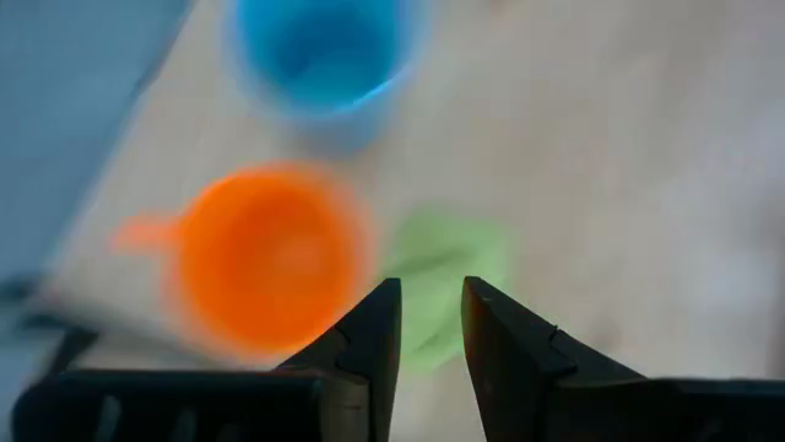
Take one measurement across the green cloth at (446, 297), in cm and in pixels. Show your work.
Real size ≈ 15.3 cm
Edge pixels: (446, 210), (446, 360)
Size in pixels = 360 - 210 = 150 px
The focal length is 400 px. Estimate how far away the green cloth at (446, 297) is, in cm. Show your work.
Depth = focal length · real size / size in pixels = 400 · 15.3 / 150 = 40.8 cm
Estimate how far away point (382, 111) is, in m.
0.42
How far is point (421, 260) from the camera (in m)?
0.40
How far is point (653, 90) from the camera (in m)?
0.44
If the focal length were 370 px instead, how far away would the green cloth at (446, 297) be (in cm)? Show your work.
Depth = focal length · real size / size in pixels = 370 · 15.3 / 150 = 37.7 cm
